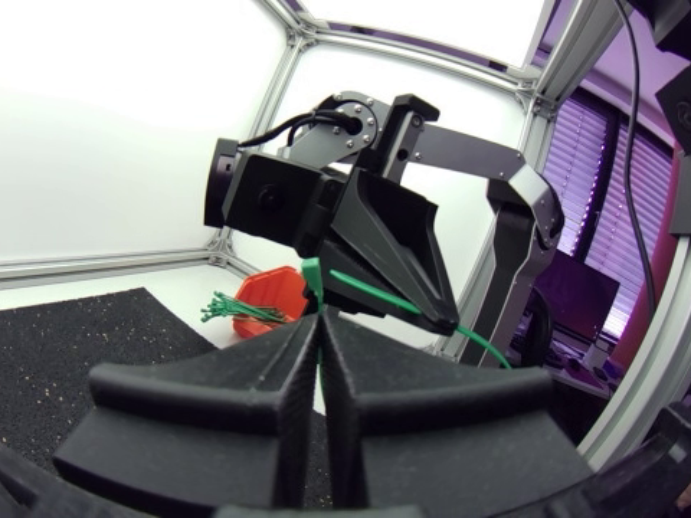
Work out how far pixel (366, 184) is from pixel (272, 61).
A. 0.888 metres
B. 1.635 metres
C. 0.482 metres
A.

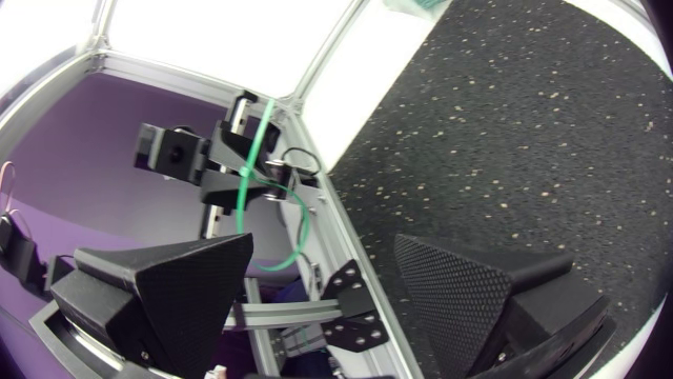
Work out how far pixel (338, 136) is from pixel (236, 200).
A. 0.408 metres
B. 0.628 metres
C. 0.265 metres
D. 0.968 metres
A.

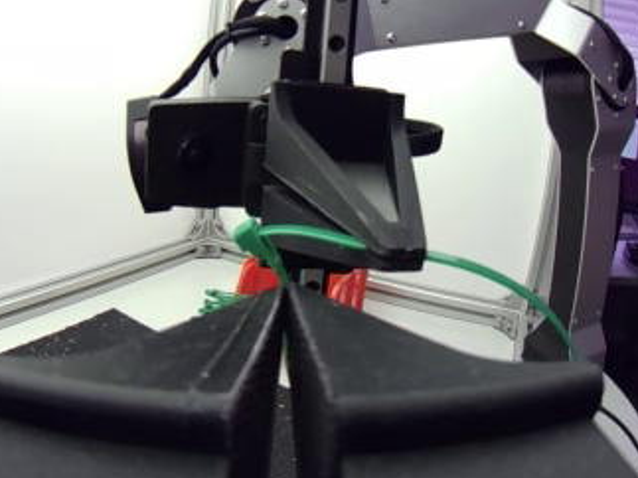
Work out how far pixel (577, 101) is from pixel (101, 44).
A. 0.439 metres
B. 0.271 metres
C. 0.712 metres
C.

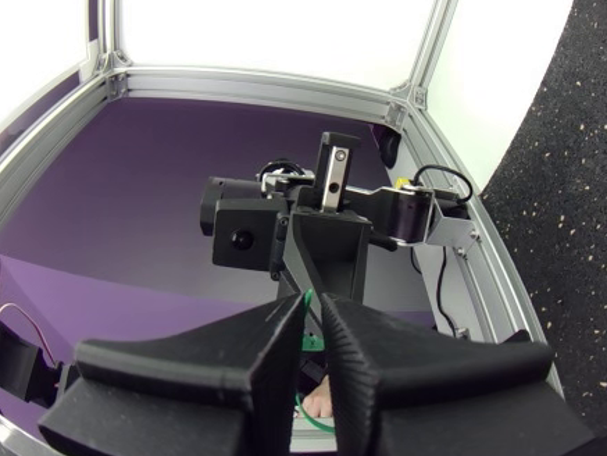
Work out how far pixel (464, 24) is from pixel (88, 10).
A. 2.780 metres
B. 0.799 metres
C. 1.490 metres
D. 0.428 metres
B.

